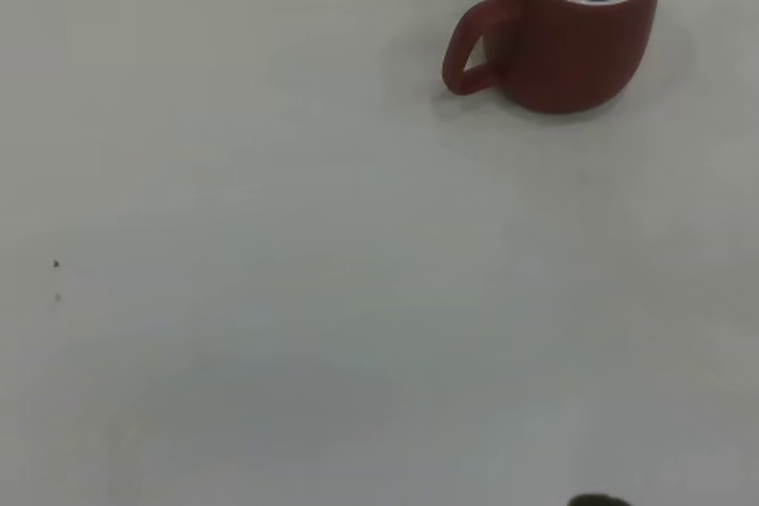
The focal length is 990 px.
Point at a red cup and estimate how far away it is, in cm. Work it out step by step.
Location: (564, 54)
Endpoints: (457, 26), (651, 26)
Apparent span = 651 - 457 = 194 px
True span ~ 10.3 cm
Depth = focal length * true span / apparent span = 990 * 10.3 / 194 = 52.6 cm
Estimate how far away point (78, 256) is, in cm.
52.7
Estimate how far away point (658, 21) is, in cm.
60.4
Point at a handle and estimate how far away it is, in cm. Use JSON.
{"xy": [493, 13], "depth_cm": 50.2}
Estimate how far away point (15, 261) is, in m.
0.526
